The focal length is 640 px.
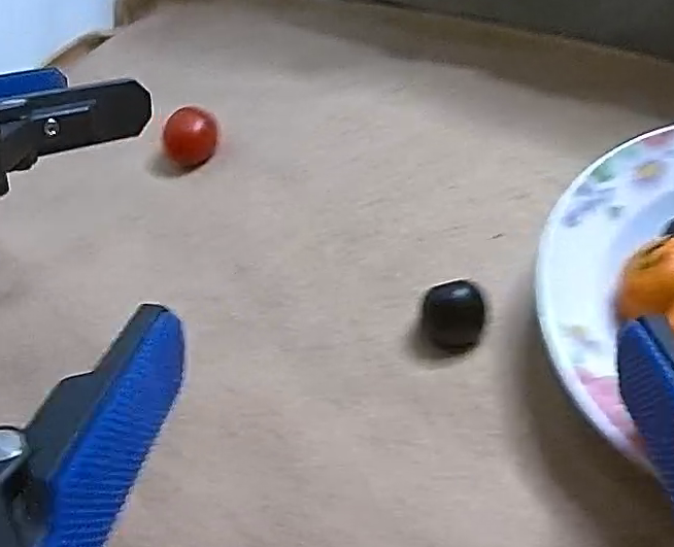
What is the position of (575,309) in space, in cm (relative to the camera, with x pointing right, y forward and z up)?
(8.2, 21.1, -1.5)

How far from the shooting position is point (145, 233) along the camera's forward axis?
12.48 inches

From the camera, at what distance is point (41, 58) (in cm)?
44.3

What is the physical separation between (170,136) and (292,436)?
0.186 m

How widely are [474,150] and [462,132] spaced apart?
1.6 cm

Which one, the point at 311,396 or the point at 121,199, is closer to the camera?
the point at 311,396

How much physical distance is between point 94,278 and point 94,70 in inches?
8.56

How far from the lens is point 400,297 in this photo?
0.260m

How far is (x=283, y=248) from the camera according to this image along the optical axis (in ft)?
0.953

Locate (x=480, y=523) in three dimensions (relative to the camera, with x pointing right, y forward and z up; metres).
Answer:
(0.044, 0.192, -0.083)

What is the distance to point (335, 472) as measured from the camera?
21.6cm

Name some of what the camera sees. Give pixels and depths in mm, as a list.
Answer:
- red cherry tomato (191, 137): 332 mm
- dark plum (453, 314): 230 mm
- mandarin (665, 276): 197 mm

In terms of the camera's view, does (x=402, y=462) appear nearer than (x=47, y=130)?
No

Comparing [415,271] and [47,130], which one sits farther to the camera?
[415,271]

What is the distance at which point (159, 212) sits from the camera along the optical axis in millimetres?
325

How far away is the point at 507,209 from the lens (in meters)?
0.277

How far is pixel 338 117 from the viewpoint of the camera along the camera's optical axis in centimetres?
34.5

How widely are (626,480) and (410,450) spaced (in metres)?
0.074
